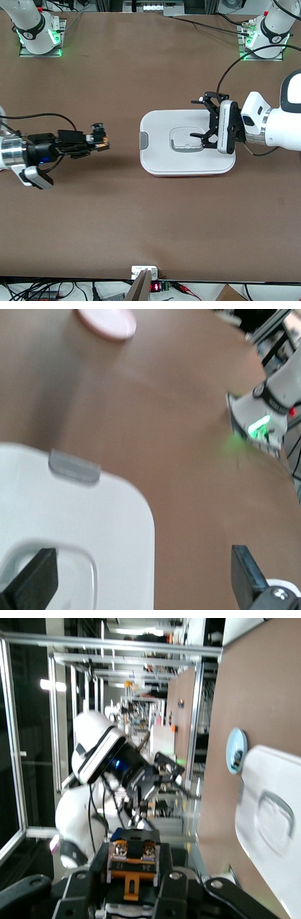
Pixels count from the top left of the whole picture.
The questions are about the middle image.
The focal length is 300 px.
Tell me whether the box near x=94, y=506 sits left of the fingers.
Yes.

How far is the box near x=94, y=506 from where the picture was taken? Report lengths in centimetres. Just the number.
35.2

